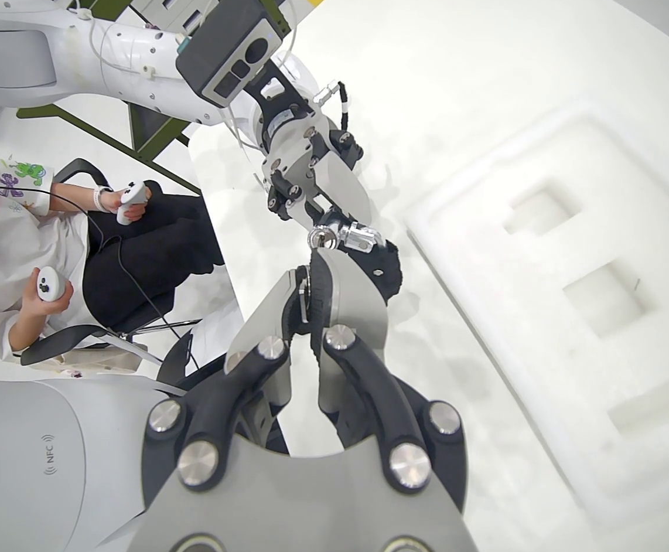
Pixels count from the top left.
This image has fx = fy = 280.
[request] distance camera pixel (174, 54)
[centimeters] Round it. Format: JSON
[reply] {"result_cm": 26}
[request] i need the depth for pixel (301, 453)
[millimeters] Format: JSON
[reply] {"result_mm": 345}
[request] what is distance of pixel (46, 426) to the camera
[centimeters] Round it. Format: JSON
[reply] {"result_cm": 25}
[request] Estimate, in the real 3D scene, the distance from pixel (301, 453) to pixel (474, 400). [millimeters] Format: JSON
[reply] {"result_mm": 216}
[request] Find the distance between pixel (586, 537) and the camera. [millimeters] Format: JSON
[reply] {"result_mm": 227}
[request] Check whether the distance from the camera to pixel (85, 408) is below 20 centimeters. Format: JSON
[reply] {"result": false}
